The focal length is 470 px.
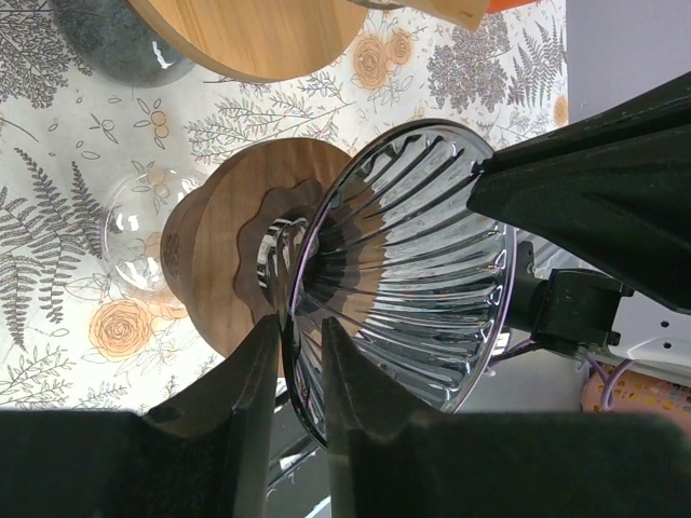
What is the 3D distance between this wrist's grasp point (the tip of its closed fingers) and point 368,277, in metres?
0.061

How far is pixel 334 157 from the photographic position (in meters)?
0.193

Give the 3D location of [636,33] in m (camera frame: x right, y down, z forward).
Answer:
(0.379, -0.294, 0.637)

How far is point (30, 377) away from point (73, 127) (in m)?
0.145

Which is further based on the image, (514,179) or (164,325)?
(164,325)

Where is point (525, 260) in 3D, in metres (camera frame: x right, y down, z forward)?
(0.228, 0.002, 0.613)

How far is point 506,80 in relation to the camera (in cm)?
54.5

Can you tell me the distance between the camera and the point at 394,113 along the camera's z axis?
428mm

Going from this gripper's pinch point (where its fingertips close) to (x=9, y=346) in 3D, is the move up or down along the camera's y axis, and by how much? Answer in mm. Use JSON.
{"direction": "down", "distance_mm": 29}

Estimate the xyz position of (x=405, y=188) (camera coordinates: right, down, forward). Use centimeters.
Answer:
(2.2, -2.7, 18.0)

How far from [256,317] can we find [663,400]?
0.829m

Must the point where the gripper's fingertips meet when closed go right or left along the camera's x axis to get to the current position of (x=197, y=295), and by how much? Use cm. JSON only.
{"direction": "left", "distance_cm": 3.9}

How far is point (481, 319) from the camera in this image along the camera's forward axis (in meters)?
0.202

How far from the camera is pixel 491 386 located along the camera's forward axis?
0.627 meters

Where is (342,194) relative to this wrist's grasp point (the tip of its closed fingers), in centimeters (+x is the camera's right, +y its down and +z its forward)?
(1.3, -4.4, 2.3)

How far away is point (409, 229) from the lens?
196 mm

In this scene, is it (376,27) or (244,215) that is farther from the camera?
(376,27)

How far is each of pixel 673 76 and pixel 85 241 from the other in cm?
72.1

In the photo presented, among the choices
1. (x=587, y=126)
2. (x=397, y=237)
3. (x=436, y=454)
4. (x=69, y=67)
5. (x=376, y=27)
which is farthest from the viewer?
(x=376, y=27)

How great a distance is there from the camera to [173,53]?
28.0 centimetres

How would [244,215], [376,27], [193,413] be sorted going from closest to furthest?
[193,413]
[244,215]
[376,27]

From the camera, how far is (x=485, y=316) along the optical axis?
7.96 inches

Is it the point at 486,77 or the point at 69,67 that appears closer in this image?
the point at 69,67

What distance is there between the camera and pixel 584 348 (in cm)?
46.8

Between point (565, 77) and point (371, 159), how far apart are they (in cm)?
59.8

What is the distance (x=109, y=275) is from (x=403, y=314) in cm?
18.5

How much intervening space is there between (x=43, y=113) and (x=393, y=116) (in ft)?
0.931
